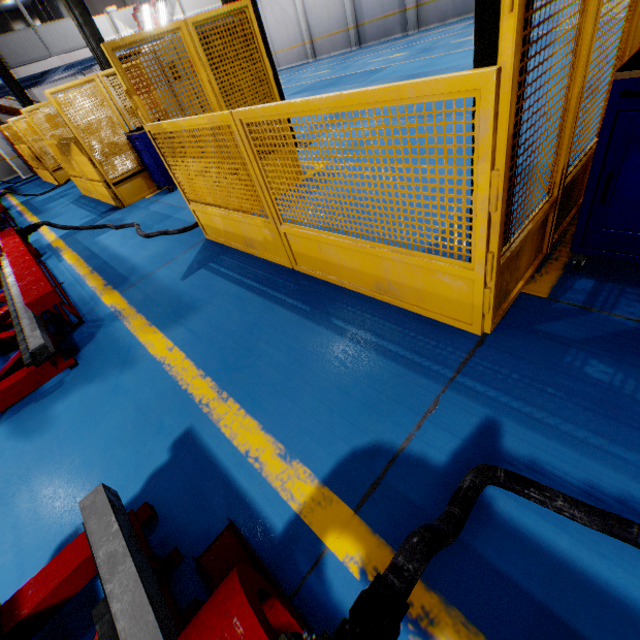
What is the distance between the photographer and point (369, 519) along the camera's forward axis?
5.33ft

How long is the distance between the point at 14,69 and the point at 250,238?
72.2ft

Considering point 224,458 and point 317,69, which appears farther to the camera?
point 317,69

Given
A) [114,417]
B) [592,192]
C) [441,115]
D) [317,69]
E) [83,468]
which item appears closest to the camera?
[592,192]

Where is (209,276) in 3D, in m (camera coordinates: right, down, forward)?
(-1.32, -0.52, 3.93)

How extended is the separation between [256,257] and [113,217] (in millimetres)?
5058

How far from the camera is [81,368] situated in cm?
328

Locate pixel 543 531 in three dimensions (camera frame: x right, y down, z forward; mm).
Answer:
(953, 901, 1409)

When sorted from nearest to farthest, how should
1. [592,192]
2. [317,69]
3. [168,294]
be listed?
[592,192] < [168,294] < [317,69]

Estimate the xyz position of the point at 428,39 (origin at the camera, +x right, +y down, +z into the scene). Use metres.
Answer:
(4.64, -11.94, 13.97)

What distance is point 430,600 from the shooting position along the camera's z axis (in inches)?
53.3

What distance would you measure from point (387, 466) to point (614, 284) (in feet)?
6.49

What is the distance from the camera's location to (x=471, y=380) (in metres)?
2.01

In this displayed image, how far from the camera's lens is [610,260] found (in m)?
2.38

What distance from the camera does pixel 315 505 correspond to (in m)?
1.74

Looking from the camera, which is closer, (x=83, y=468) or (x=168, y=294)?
(x=83, y=468)

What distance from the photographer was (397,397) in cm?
206

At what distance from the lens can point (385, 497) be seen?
168 cm

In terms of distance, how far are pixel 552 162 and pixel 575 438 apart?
1707 millimetres

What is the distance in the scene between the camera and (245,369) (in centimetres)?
263

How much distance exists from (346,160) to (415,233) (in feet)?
9.62

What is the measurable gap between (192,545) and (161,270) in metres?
3.53

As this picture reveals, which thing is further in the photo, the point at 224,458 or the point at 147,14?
the point at 147,14
